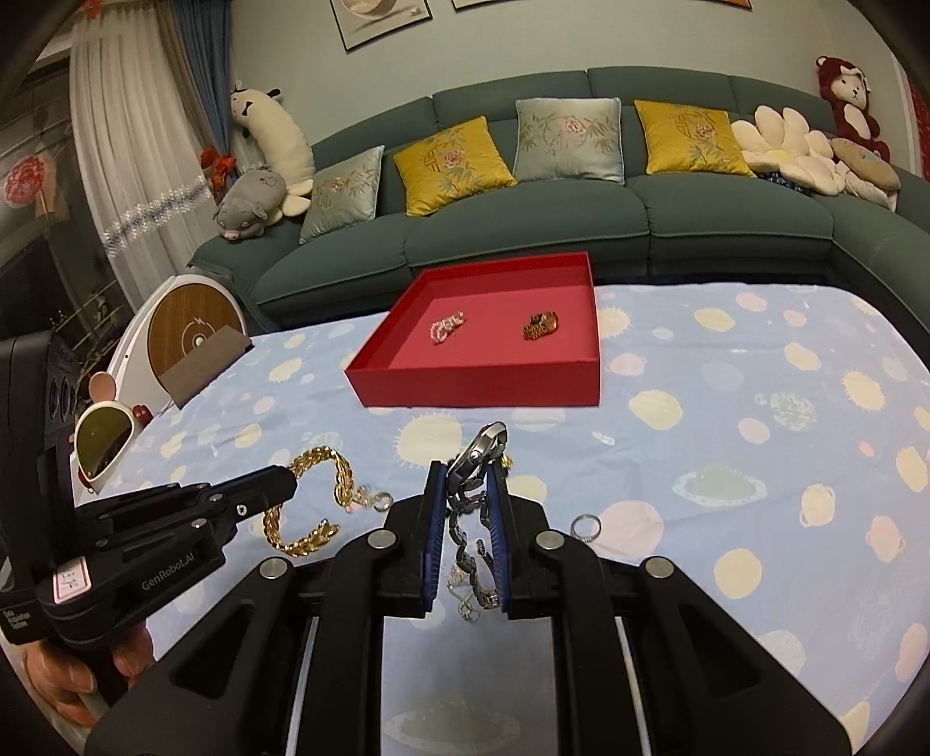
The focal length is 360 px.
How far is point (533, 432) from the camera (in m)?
0.286
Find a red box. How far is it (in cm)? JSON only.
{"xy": [486, 366], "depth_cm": 29.2}
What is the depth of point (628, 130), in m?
1.030
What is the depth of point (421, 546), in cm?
7.5
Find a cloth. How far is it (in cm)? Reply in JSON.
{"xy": [754, 442], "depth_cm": 20.9}
